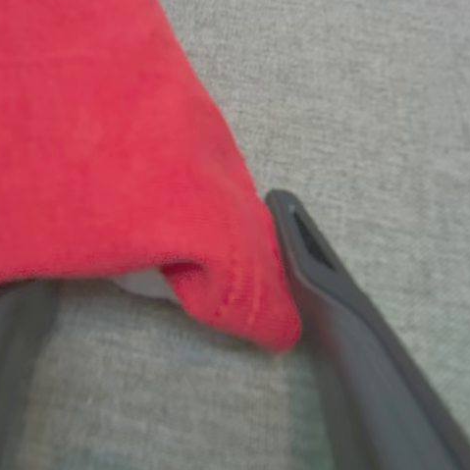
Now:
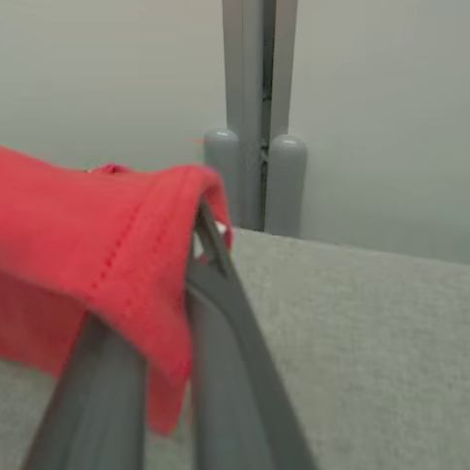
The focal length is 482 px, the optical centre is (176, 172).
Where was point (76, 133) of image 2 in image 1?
out of view
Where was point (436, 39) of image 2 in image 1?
out of view
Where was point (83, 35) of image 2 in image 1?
out of view
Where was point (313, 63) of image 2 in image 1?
out of view
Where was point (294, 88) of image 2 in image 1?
out of view
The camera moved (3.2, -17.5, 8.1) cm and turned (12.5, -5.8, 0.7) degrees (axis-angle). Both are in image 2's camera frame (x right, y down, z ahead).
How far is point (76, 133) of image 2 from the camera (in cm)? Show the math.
In image 1: out of view, so can't triangulate
Estimated depth ≈ 58.9 cm
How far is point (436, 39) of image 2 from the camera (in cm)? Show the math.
In image 1: out of view, so can't triangulate
Estimated depth ≈ 40.5 cm
